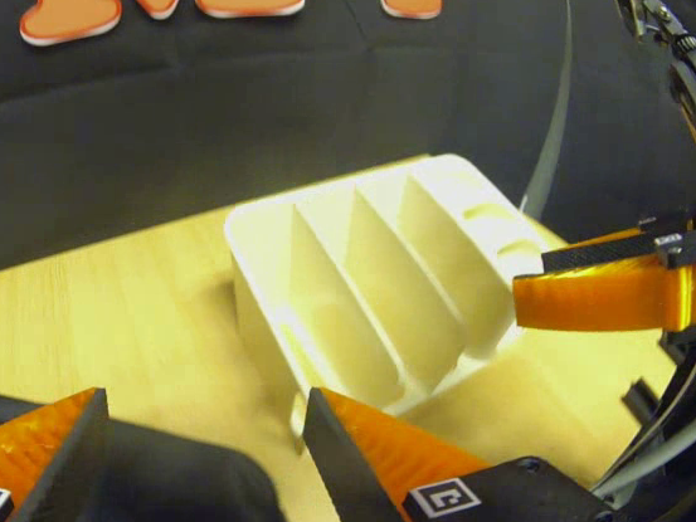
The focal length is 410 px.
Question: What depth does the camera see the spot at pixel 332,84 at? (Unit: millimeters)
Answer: That's 597 millimeters.

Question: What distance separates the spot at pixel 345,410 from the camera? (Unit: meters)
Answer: 0.132 meters or so.

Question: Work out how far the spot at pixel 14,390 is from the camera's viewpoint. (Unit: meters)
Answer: Estimated at 0.355 meters.

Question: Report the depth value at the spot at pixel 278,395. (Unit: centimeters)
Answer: Its depth is about 40.8 centimeters.

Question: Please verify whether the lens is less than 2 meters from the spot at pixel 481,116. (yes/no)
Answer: Yes

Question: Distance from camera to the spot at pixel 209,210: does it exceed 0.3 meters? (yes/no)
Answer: Yes

